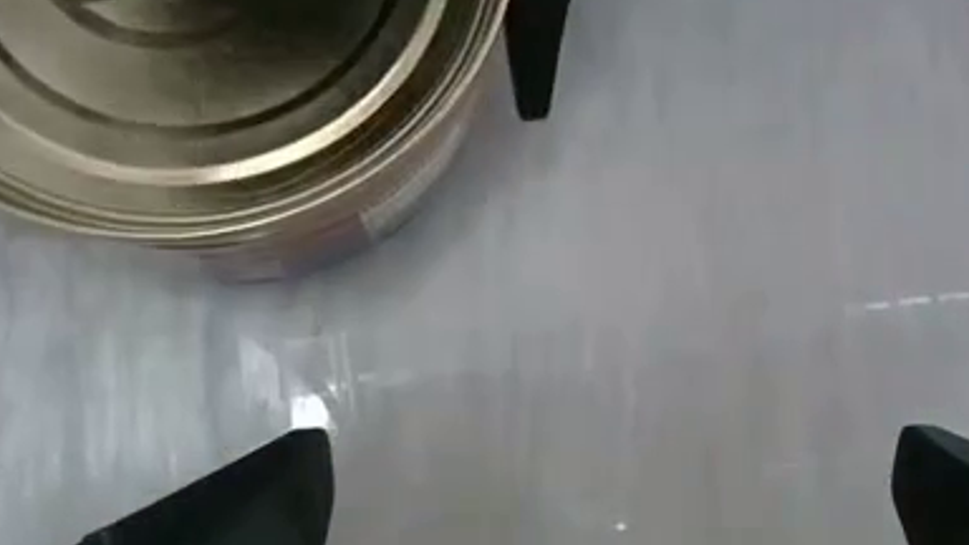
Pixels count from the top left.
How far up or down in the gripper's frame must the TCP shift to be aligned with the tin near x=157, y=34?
Go 5.5 centimeters up.
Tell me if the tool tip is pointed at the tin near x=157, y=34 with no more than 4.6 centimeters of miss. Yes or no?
No.
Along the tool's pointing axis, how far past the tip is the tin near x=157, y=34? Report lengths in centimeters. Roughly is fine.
1 centimeter.
